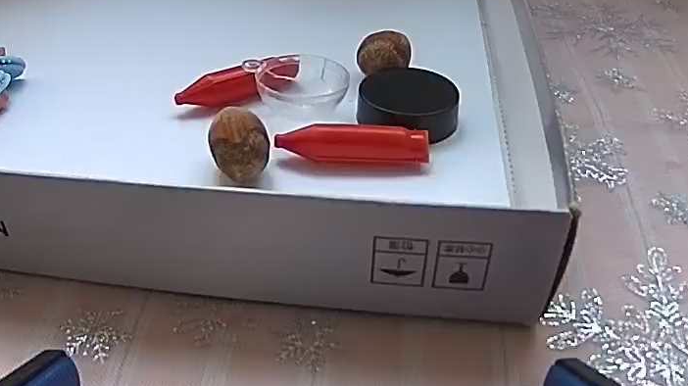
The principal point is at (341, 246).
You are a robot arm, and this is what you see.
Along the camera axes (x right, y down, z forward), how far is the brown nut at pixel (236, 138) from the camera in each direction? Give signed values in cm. (-2.3, -1.5, 20.4)
